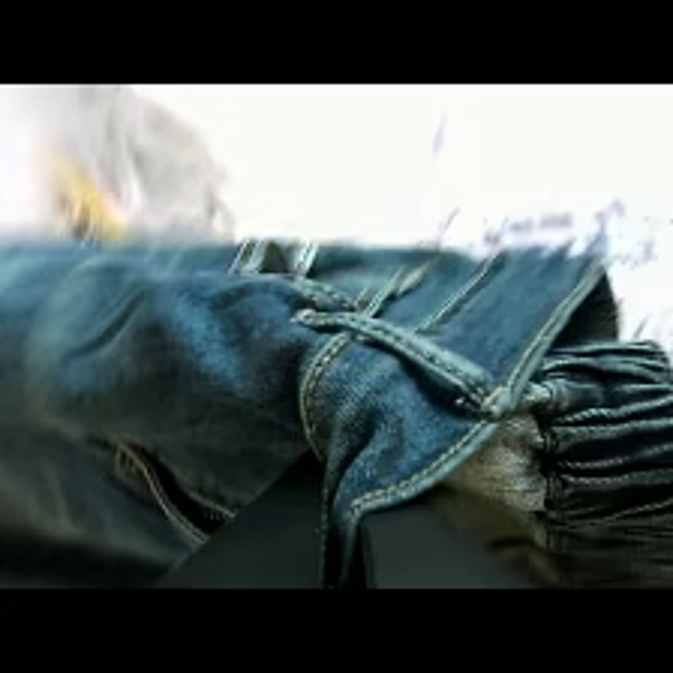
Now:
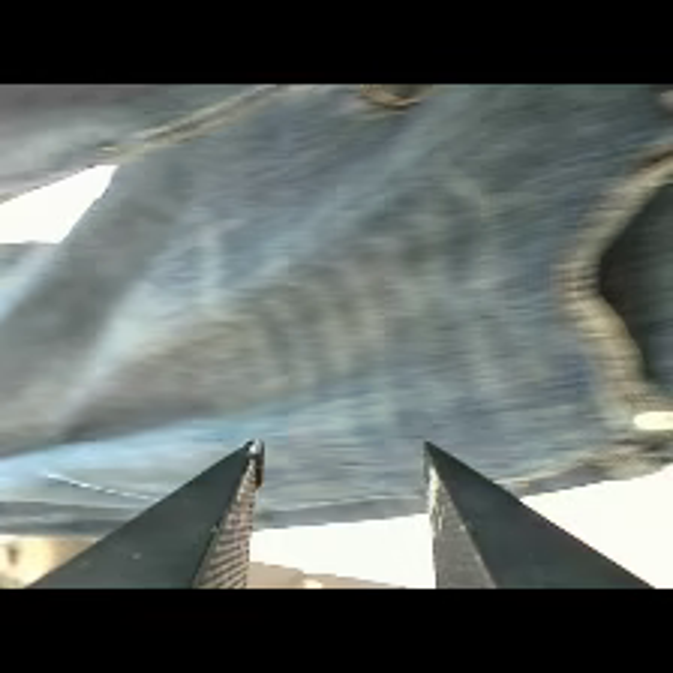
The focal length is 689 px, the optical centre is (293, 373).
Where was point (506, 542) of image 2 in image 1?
on the gripper
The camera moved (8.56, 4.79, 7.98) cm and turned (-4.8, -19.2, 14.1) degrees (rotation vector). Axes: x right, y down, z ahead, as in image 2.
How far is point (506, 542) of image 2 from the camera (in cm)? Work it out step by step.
Match in image 1: it moves with the camera, so can't triangulate
Depth ≈ 12.7 cm
